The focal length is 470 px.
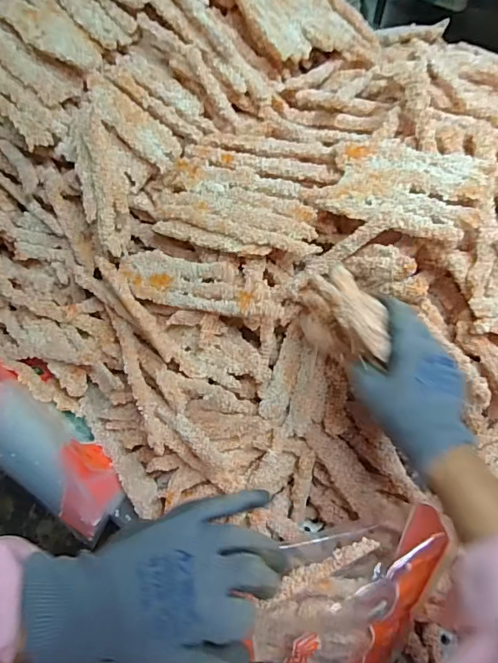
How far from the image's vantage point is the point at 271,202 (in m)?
0.492

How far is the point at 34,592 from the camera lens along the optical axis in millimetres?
251

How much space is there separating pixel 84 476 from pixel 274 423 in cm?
20.5

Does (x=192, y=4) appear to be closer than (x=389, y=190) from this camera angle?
No

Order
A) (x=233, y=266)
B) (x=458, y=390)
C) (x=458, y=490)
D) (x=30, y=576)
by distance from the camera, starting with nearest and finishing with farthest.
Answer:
1. (x=30, y=576)
2. (x=458, y=490)
3. (x=458, y=390)
4. (x=233, y=266)

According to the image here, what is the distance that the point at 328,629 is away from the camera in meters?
0.385

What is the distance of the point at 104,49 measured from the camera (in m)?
0.555

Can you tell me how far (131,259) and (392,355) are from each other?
31.5 cm

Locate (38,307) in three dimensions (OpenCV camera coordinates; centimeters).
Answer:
(-24.7, -2.8, 54.4)

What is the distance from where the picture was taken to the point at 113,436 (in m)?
0.513

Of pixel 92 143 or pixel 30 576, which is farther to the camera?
pixel 92 143

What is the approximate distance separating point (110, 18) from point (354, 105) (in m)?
0.296

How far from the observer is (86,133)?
515 mm

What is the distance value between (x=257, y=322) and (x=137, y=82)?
0.974ft

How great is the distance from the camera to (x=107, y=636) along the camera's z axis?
0.813ft

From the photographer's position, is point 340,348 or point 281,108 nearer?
point 340,348

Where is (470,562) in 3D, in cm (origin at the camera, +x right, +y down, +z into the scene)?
(14.8, 15.5, 31.6)

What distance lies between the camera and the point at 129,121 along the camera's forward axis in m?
0.530

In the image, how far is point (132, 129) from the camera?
53.0 centimetres

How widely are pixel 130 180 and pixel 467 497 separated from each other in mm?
459

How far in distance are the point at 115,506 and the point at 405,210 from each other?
0.406 meters

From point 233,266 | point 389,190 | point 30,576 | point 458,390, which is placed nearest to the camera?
point 30,576

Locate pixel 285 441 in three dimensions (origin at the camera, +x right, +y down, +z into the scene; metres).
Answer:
(0.037, 0.115, 0.485)
